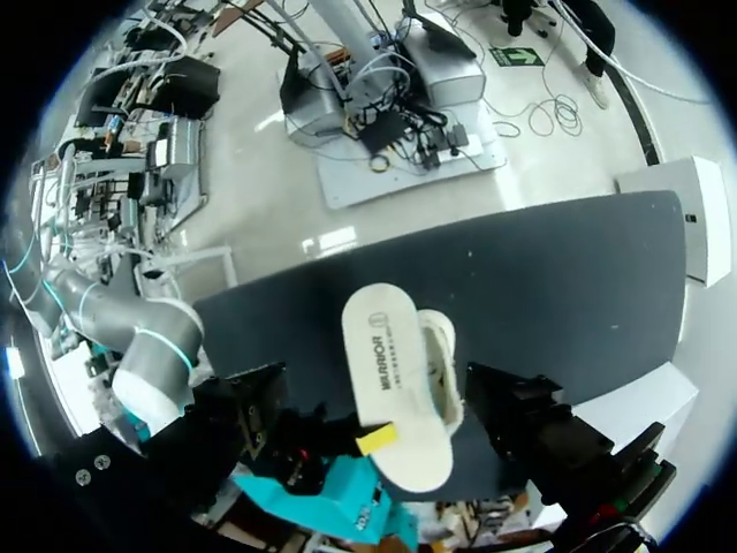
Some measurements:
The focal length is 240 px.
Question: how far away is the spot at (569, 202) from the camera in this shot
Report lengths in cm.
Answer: Close to 25.0 cm.

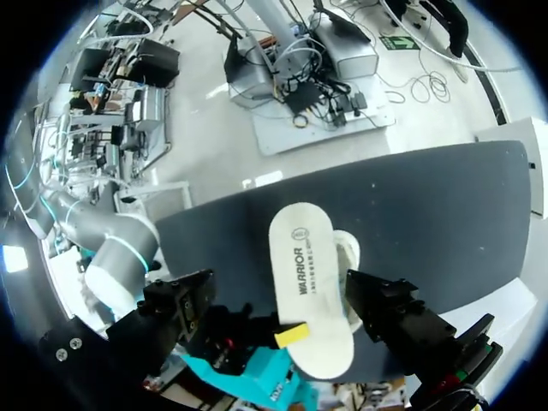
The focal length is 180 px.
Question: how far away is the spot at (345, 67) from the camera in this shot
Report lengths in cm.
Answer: Close to 62.0 cm.

